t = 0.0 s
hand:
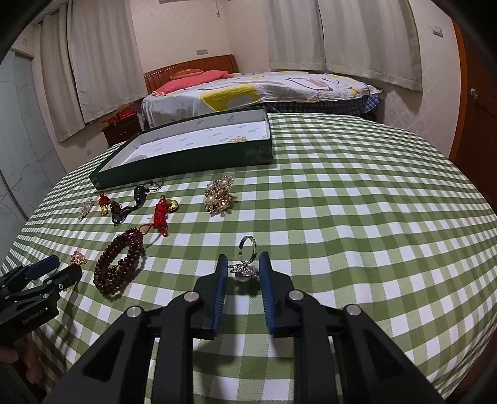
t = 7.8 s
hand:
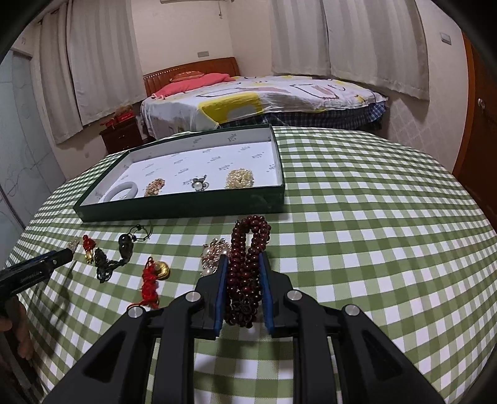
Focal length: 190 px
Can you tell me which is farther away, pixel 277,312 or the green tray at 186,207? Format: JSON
{"result": "green tray at 186,207"}
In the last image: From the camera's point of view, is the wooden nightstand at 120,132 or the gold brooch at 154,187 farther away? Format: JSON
{"result": "wooden nightstand"}
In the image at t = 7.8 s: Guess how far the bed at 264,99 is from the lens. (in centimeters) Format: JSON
{"result_cm": 57.2}
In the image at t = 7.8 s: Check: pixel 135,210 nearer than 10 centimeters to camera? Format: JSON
{"result": false}
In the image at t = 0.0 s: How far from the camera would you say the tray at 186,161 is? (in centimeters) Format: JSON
{"result_cm": 24.5}
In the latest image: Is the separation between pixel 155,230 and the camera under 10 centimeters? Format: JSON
{"result": false}
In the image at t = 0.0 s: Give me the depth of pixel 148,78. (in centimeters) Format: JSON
{"result_cm": 178.1}
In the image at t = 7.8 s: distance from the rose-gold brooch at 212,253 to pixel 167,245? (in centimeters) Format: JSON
{"result_cm": 6.2}
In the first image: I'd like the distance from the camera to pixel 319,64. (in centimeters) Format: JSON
{"result_cm": 125.0}
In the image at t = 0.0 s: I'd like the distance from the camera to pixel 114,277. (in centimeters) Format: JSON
{"result_cm": 13.2}
